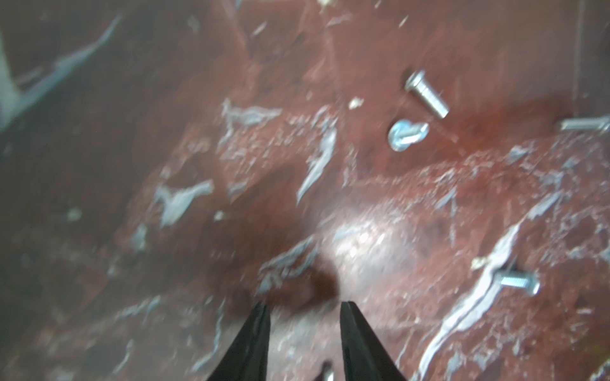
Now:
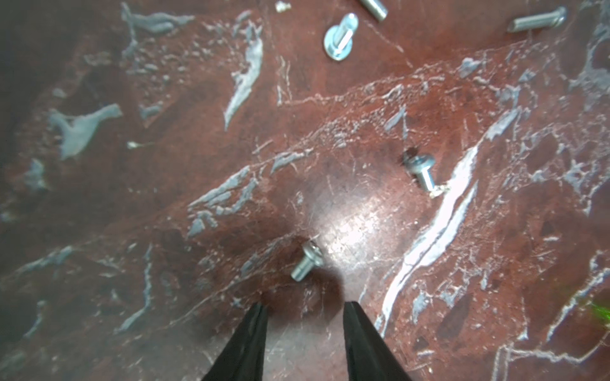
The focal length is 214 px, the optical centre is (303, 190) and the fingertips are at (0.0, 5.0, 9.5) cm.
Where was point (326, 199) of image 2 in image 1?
[377, 268]
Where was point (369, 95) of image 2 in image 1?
[423, 179]
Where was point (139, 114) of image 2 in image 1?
[226, 192]
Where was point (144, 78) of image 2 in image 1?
[233, 163]
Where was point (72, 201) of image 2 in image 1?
[165, 261]
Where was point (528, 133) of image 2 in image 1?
[568, 215]
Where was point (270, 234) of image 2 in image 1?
[325, 297]
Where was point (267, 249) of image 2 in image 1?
[321, 310]
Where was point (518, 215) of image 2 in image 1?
[554, 289]
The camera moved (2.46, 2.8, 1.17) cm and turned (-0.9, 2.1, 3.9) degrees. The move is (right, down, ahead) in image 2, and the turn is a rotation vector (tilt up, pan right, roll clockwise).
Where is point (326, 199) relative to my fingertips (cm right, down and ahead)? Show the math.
In image 1: (377, 268)
Lens distortion: small
Without the rotation = (377, 268) rotated by (0.9, -2.1, -3.9) degrees = (373, 258)
Disparity in y = 258 - 199 = 59 px
Pixels from centre = 258 - 190 = 68 px
Depth = (focal length * move down - pixels from centre * move ahead) / disparity = (214 * 2.8 - 68 * 1.17) / 59 = (599.2 - 79.56) / 59 = 519.64 / 59 = 8.8 cm
Right of the camera = (x - centre x) * depth / focal length = (326 - 303) * 8.8 / 214 = 0.9 cm
Down from the camera = (y - centre y) * depth / focal length = (199 - 190) * 8.8 / 214 = 0.4 cm
From the fingertips = (right, down, depth) - fingertips = (0.9, 0.4, 8.8) - (0.0, 5.0, 9.5) = (0.9, -4.6, -0.7) cm
Would the fingertips close on that exact spot? no
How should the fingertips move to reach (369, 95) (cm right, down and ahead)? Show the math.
In image 1: (423, 179)
Lens distortion: small
Without the rotation = (423, 179) rotated by (0.9, -2.1, -3.9) degrees = (412, 168)
Disparity in y = 168 - 95 = 73 px
Pixels from centre = 168 - 190 = -22 px
Depth = (focal length * move down - pixels from centre * move ahead) / disparity = (214 * 2.8 - (-22) * 1.17) / 73 = (599.2 - (-25.74)) / 73 = 624.94 / 73 = 8.6 cm
Right of the camera ≈ 2.6 cm
Down from the camera ≈ -3.6 cm
From the fingertips = (right, down, depth) - fingertips = (2.6, -3.6, 8.6) - (0.0, 5.0, 9.5) = (2.6, -8.6, -0.9) cm
Would the fingertips close on that exact spot? no
